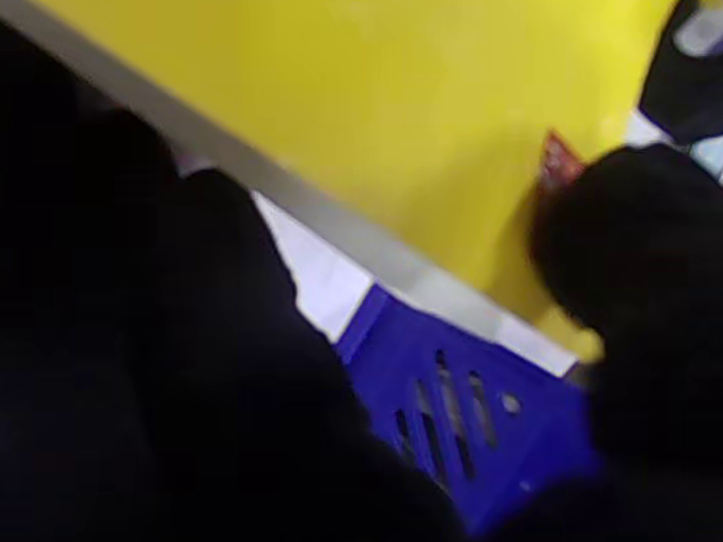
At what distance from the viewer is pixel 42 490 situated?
73mm

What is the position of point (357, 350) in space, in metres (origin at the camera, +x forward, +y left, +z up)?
(0.242, 0.003, -0.027)

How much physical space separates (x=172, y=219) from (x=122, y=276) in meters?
0.011

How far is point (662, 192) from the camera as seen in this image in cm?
10.0

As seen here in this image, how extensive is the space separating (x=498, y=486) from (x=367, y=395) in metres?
0.046

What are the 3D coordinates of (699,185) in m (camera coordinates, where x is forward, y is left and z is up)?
(0.100, -0.040, 0.011)

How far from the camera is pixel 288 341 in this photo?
91mm

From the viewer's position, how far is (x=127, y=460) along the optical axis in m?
0.078

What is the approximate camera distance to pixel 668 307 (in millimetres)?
86

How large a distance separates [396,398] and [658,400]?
153mm

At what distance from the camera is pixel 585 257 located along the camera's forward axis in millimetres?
102

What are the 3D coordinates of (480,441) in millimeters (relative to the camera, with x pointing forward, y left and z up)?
(218, -32, -49)

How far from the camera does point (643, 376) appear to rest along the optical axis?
0.084 meters

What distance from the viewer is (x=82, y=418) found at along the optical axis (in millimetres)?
79

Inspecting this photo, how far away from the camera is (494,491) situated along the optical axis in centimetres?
21.3
